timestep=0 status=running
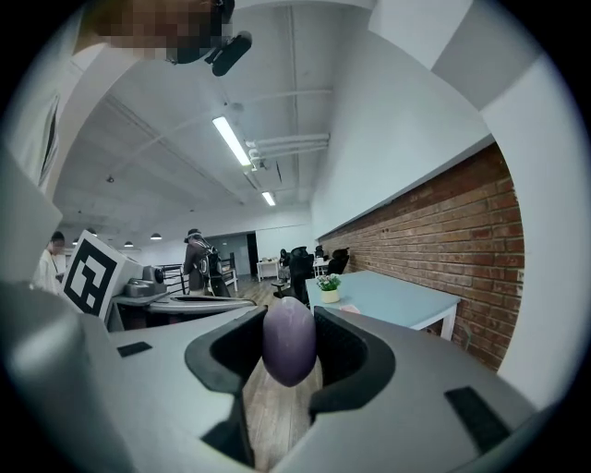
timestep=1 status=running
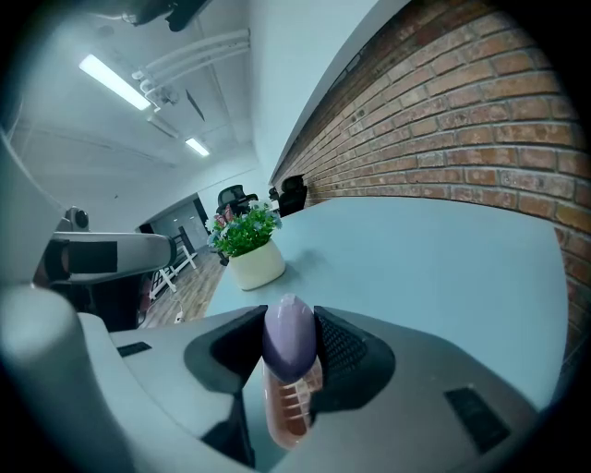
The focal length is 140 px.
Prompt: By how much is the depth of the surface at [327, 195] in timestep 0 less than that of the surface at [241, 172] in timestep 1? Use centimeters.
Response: 126

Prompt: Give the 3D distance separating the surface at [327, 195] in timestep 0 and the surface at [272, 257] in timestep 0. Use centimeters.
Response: 317

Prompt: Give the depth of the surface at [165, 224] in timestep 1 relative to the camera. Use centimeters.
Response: 367

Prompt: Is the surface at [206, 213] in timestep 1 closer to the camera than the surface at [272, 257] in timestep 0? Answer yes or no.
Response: Yes.

